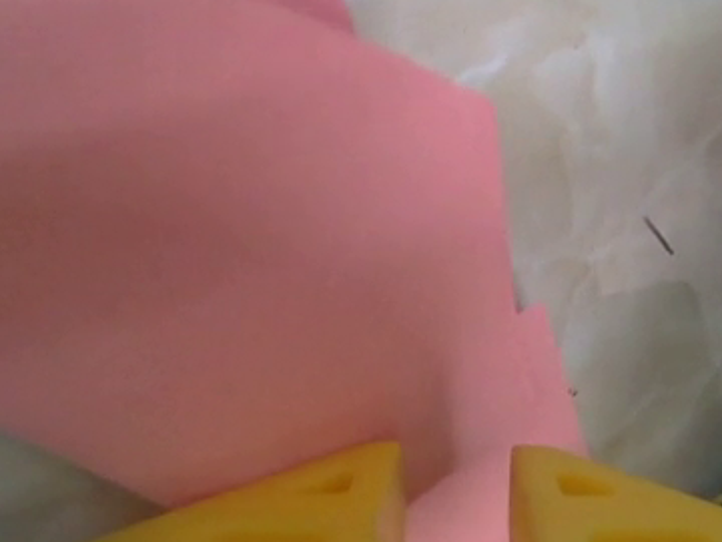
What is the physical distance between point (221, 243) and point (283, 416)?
0.070 ft

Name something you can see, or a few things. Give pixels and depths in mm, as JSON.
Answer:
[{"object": "paper", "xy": [123, 205], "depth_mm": 79}]

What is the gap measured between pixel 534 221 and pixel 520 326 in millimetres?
15

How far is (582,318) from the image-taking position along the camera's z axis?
11.9cm

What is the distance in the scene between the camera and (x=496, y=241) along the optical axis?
10.6cm

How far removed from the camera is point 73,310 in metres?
0.078

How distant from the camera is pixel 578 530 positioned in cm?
7.0

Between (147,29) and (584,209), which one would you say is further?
(584,209)

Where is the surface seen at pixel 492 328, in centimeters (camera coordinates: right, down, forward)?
(1.8, 0.8, 10.7)

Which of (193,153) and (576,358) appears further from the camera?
(576,358)

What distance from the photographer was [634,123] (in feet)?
0.392

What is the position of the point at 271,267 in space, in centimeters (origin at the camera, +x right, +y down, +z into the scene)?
(-0.9, 0.0, 8.8)

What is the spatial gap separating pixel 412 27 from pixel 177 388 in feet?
0.162

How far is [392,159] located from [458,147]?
0.011 meters

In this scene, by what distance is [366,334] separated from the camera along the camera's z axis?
0.096 m

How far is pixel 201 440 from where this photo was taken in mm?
87

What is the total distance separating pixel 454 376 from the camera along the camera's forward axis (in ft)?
0.342
